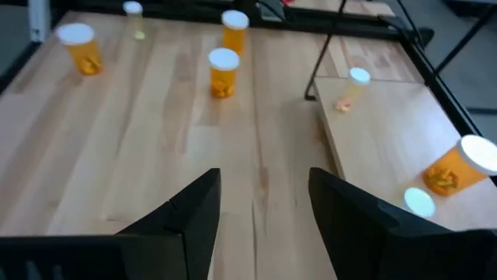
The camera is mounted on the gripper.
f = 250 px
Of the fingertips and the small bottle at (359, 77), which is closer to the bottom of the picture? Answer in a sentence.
The fingertips are nearer the bottom of the picture than the small bottle at (359, 77).

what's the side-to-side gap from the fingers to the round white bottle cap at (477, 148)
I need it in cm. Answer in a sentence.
Relative to the jaws, the side-to-side position of the round white bottle cap at (477, 148) is 22.3 centimetres to the right.

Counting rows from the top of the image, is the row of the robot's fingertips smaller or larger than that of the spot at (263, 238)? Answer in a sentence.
The row number is smaller for the robot's fingertips.

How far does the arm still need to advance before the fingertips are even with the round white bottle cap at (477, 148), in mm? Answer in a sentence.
Along the gripper's pointing direction, the round white bottle cap at (477, 148) lies ahead of the fingertips by 139 millimetres.

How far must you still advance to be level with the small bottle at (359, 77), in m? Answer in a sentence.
The gripper's remaining advance to be level with the small bottle at (359, 77) is 0.222 metres.

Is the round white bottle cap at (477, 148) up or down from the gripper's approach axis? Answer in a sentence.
In the gripper's frame, the vertical direction toward the round white bottle cap at (477, 148) is down.

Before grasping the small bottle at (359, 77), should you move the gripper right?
Yes.

